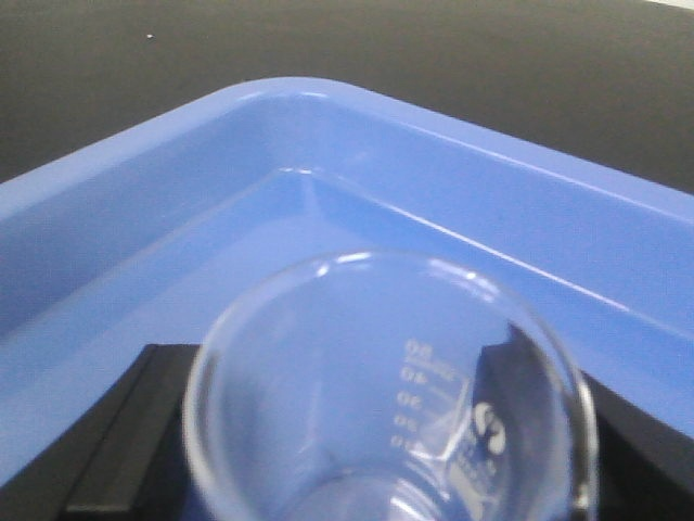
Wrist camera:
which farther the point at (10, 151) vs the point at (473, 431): point at (10, 151)
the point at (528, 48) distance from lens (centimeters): 37
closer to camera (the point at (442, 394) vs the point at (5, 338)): point at (442, 394)
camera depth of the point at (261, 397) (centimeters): 10
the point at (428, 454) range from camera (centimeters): 11
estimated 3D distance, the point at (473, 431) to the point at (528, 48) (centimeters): 33
